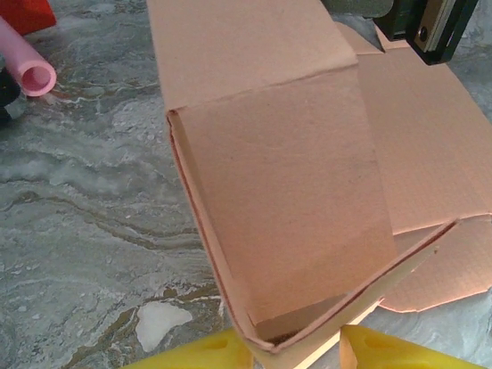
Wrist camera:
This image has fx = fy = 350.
How much should the claw move across and up or down to aim at the paper box at <285, 205>?
A. 0.2 centimetres to the left and 4.3 centimetres down
B. 0.2 centimetres to the left and 4.3 centimetres up
Answer: B.
